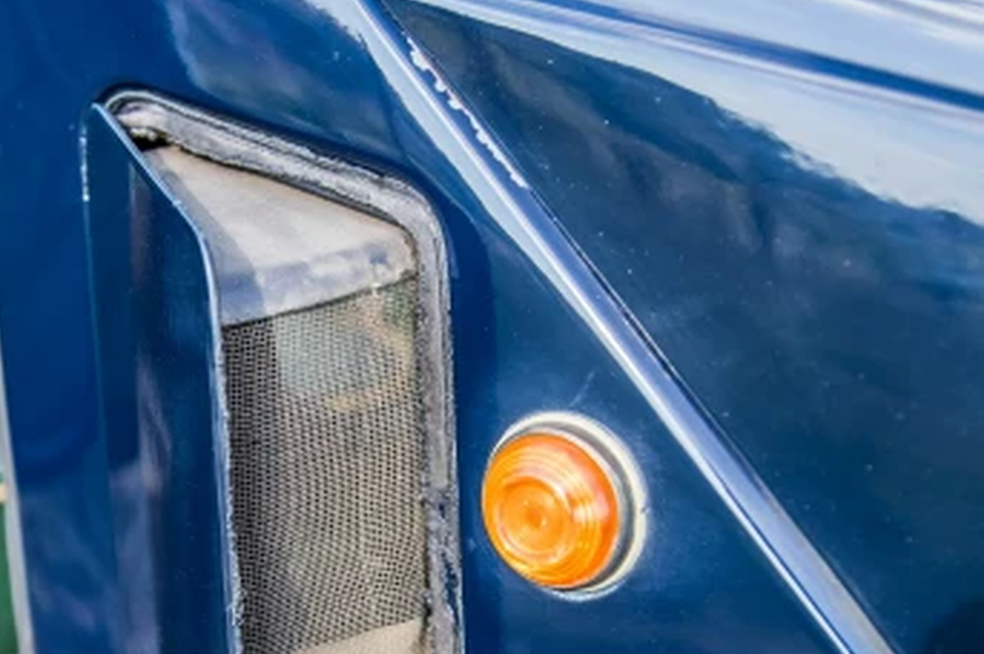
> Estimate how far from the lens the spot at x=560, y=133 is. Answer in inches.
38.6 inches
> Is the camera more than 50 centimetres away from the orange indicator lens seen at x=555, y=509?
yes
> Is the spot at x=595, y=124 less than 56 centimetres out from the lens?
no
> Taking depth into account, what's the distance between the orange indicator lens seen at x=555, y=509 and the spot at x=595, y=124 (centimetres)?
15.3 centimetres
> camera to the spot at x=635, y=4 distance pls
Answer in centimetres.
95.9 centimetres
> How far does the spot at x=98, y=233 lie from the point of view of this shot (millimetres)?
1100 millimetres
